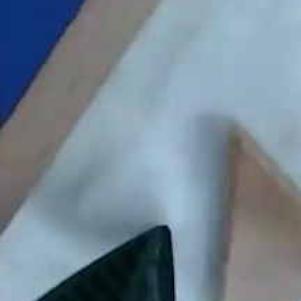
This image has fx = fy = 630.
viewer distance to the small tan wooden triangle @ (266,239): 4.5 inches.
depth at the square wooden tray @ (77,85): 4.0 inches.
lens-to-spot at pixel (265,105) distance: 4.2 inches.
sensor-to-spot at pixel (208,73) distance: 4.2 inches.
